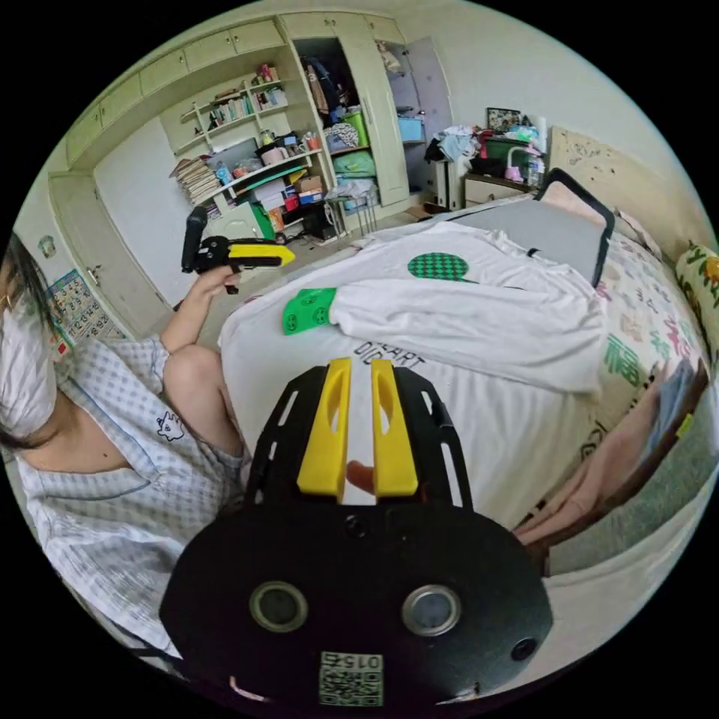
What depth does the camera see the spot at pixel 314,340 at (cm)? 32.6
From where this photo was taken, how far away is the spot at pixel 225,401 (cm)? 42.2
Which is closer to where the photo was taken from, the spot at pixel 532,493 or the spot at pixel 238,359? spot at pixel 532,493
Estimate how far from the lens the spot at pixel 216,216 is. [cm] 128.2
